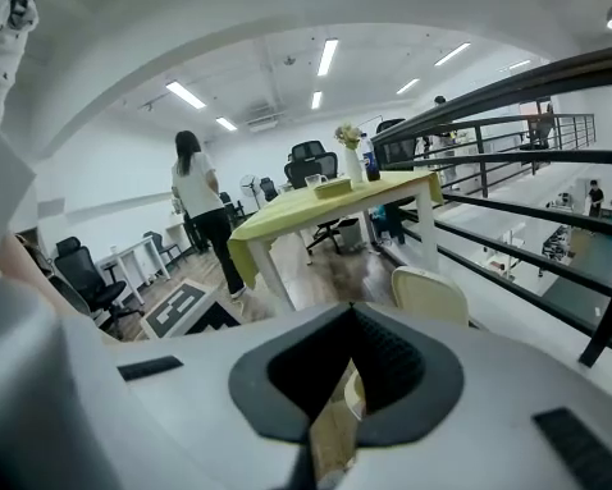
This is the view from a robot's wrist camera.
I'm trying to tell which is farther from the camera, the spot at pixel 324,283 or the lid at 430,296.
the spot at pixel 324,283

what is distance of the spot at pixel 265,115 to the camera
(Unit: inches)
200.1 in

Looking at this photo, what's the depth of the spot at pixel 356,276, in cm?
153.8 cm

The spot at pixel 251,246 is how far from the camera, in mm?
743 mm

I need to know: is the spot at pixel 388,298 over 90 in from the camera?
no

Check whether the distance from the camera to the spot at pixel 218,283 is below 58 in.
no

